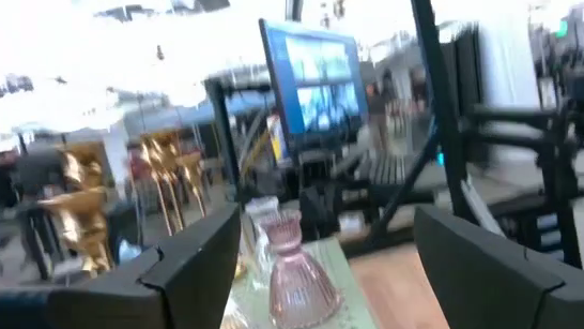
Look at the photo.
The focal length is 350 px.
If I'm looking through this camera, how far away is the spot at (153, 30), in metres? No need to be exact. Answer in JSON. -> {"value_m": 3.65}
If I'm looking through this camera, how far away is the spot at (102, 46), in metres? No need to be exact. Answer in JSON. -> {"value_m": 3.61}
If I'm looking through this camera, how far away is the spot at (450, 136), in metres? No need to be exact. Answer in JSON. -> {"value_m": 0.77}
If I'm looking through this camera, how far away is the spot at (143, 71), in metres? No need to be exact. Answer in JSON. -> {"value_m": 3.71}
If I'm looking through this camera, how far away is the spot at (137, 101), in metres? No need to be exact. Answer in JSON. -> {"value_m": 3.75}
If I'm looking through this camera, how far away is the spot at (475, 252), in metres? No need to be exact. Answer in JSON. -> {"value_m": 0.08}
